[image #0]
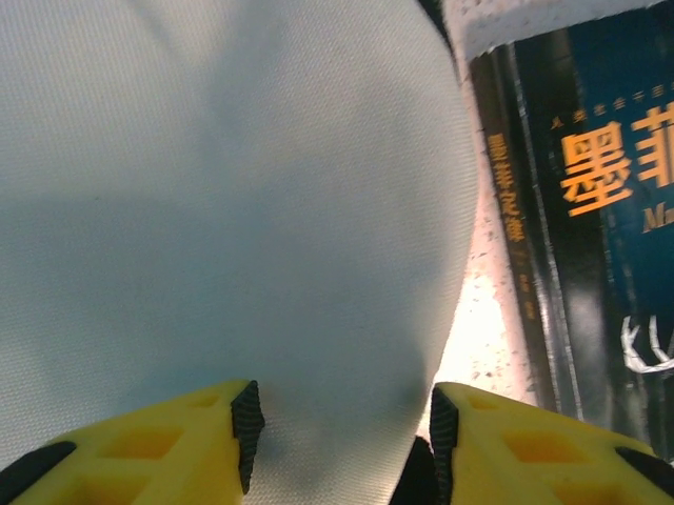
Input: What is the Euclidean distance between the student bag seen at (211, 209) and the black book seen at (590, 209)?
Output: Roughly 12.4 cm
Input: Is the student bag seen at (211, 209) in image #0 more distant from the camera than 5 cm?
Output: Yes
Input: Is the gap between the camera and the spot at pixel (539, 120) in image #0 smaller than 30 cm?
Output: Yes
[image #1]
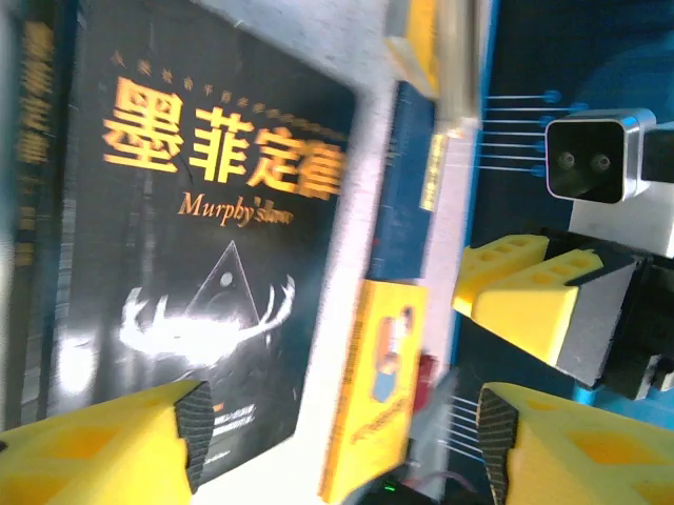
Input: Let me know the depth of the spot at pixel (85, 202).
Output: Roughly 12.9 cm
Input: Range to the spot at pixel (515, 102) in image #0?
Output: Roughly 13.0 cm
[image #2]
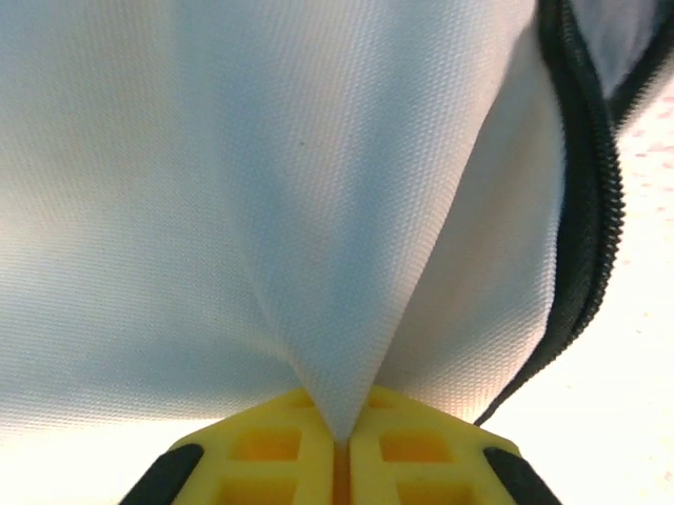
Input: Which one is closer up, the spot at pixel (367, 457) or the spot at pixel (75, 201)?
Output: The spot at pixel (367, 457)
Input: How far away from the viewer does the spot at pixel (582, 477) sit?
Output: Roughly 19.7 cm
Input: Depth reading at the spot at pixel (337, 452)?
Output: Roughly 6.8 cm
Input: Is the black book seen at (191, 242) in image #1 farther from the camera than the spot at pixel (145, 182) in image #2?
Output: Yes
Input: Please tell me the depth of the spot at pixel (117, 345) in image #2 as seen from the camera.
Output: Roughly 11.0 cm
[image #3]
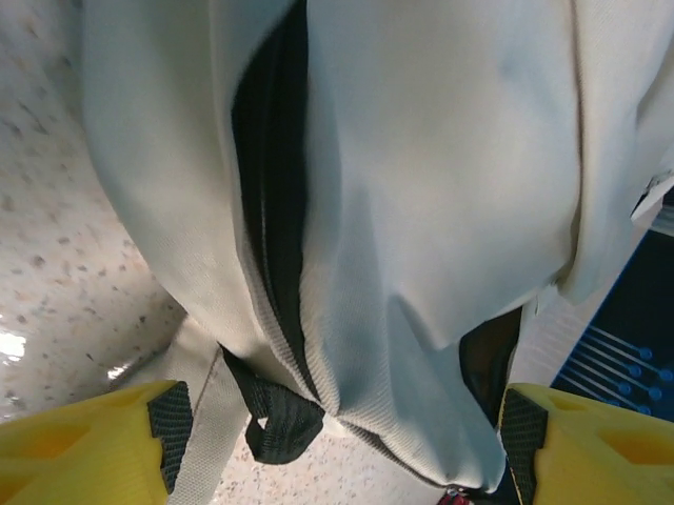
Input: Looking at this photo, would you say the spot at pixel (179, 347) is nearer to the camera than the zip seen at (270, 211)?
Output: No
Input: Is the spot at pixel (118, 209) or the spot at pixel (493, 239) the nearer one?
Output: The spot at pixel (118, 209)
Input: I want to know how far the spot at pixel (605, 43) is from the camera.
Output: Roughly 15.0 cm
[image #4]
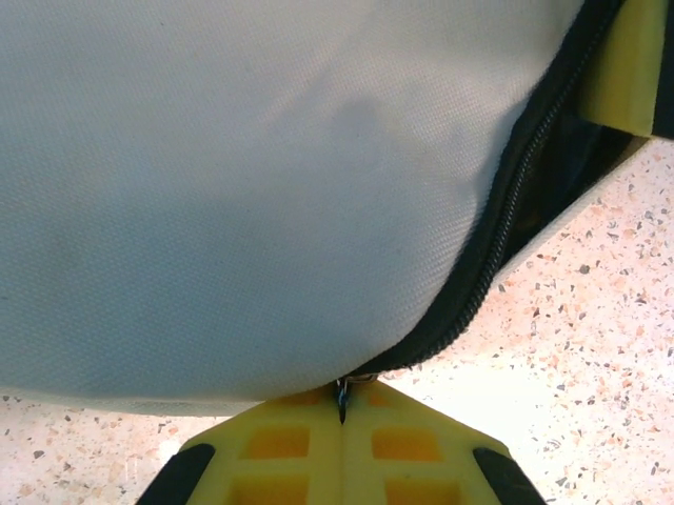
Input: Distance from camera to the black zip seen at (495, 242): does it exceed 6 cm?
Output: Yes
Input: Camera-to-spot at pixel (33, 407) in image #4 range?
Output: Roughly 12.4 cm
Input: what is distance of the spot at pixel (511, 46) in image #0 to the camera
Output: Roughly 12.6 cm
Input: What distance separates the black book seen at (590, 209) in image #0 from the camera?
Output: Roughly 14.0 cm
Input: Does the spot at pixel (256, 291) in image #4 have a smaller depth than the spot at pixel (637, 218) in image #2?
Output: Yes
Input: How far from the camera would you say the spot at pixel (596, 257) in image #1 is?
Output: Roughly 18.4 cm
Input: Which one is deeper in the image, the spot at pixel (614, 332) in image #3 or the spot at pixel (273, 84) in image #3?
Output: The spot at pixel (614, 332) in image #3
